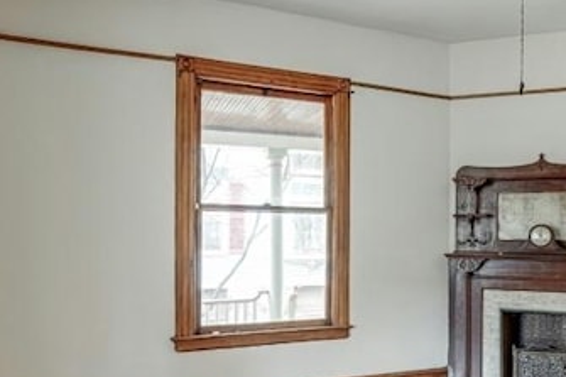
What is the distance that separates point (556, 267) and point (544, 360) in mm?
786

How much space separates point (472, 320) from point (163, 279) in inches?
92.5

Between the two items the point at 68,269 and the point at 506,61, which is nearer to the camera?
the point at 68,269

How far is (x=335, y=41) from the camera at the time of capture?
4.60 m

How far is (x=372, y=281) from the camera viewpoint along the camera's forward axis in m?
4.55

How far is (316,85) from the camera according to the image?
4496mm

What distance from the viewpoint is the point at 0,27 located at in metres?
3.91

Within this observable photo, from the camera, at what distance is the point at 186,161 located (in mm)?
4159

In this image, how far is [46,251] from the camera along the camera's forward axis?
3855 millimetres

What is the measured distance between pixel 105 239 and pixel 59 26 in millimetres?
1351

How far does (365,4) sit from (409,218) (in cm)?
167

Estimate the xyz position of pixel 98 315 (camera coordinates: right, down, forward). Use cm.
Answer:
(-116, 82, 391)

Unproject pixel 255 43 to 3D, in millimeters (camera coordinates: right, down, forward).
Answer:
(-170, -1037, 4408)

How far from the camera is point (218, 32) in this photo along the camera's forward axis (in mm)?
4331

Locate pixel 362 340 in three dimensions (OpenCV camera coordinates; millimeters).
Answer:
(627, 1202, 4480)

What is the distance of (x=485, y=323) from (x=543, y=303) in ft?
1.55

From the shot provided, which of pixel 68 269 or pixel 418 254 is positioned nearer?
pixel 68 269

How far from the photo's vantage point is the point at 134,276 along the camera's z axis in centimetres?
400

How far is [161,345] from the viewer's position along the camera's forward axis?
13.2 feet

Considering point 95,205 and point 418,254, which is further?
point 418,254

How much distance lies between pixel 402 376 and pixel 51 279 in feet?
8.70
